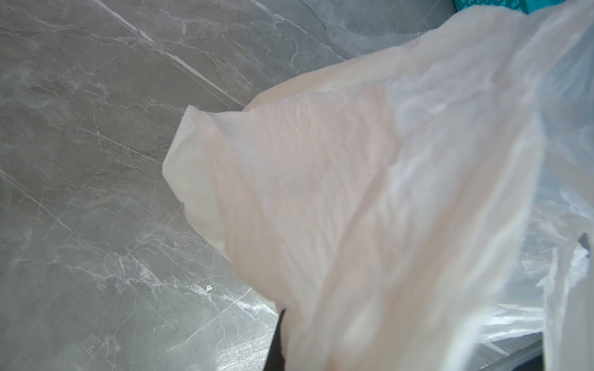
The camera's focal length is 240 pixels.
> What is the distance between the spot at 59,333 and the spot at 63,151, measured point to point? Use m. Leave out the unit.
0.179
> How far do you reckon the spot at 63,230 is from the spot at 221,305? Use m. Leave out the unit.
0.183
> I want to know how far the spot at 88,52 is from the camera. Use m. Leave out the unit.
0.280
> The spot at 120,142 — depth? Use m. Leave out the unit.
0.273
> Find the depth of the spot at 141,236. Use m. Leave out the unit.
0.264
> Find the distance between the spot at 221,305 and the camera. Use m. Leave out the unit.
0.270
> Measure the straight-line distance from the spot at 141,236 to the spot at 88,52. Use m. Leave out the unit.
0.214
> How far off is the spot at 63,151 from whoever took this picture? Use m. Leave out the unit.
0.261
